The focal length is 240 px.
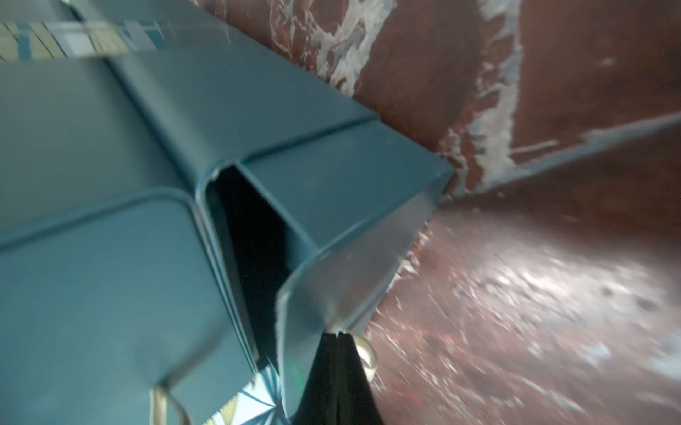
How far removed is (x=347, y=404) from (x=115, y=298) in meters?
0.066

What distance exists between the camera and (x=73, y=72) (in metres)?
0.082

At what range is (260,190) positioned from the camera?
0.212ft

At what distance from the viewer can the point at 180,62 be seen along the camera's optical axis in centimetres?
10.2

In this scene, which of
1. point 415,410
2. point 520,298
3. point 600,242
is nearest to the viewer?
point 600,242

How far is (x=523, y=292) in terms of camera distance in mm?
87

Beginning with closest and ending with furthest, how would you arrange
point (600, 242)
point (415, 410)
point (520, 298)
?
point (600, 242)
point (520, 298)
point (415, 410)

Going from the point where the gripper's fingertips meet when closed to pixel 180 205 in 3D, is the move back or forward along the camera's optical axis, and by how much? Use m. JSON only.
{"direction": "back", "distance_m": 0.036}

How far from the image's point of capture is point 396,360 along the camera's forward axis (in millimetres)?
169

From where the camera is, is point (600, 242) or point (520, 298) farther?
point (520, 298)

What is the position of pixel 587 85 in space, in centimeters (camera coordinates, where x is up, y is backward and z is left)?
(2.8, -5.7, -6.0)

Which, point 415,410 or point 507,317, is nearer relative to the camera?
point 507,317

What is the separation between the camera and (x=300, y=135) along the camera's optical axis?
79 mm

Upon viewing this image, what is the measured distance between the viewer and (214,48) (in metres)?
0.121

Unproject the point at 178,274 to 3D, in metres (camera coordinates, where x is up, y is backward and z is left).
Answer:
(-0.018, -0.071, 0.046)

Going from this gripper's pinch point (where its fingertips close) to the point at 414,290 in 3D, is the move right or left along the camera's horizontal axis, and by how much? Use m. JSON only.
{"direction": "right", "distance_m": 0.042}

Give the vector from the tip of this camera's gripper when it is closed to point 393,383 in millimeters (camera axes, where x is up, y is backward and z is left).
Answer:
(-76, -91, -45)

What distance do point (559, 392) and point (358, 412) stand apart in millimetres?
88

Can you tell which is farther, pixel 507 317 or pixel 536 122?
pixel 507 317

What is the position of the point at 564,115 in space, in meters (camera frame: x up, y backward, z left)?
(0.023, -0.062, -0.059)

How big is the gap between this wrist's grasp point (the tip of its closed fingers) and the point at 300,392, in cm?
5.3

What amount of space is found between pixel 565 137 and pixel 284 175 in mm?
76

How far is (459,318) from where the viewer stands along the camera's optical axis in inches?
4.48

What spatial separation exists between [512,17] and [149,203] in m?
0.100

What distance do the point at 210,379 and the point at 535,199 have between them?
0.540 ft

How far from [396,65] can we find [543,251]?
0.257 feet

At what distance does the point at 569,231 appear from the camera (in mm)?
70
